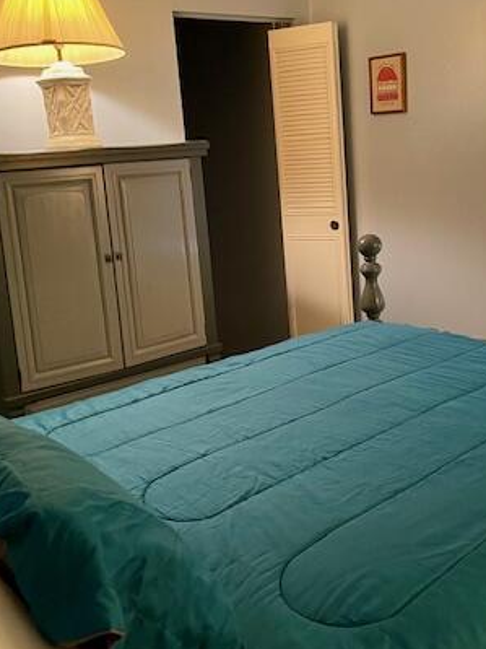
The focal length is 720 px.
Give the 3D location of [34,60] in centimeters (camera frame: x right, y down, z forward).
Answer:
(-90, -114, 314)

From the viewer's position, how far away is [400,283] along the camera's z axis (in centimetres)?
409

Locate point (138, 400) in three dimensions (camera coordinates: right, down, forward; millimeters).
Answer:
(-293, 214, 2116)

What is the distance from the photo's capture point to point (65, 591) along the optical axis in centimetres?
90

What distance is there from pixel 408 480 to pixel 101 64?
2.78 meters

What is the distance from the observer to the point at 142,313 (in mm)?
3141

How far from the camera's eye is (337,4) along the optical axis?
4.06 m

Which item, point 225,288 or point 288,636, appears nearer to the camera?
point 288,636

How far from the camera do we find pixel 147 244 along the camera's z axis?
312 cm

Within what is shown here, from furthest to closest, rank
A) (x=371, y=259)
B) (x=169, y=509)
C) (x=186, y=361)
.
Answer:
(x=186, y=361)
(x=371, y=259)
(x=169, y=509)

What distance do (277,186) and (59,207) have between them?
2.14m

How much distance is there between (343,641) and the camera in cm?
108

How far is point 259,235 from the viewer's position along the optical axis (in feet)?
16.2

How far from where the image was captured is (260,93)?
4744 millimetres

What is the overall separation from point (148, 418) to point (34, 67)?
2.04 meters

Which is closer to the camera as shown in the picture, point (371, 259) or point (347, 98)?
point (371, 259)

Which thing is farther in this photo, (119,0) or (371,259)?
(119,0)

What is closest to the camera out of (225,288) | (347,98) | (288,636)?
(288,636)

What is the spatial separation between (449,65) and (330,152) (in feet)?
2.72

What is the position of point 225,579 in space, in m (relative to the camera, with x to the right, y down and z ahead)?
(-0.03, 0.42, 1.25)

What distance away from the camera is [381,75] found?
389cm

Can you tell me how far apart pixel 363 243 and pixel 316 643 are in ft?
6.40

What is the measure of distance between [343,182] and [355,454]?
2.74 m
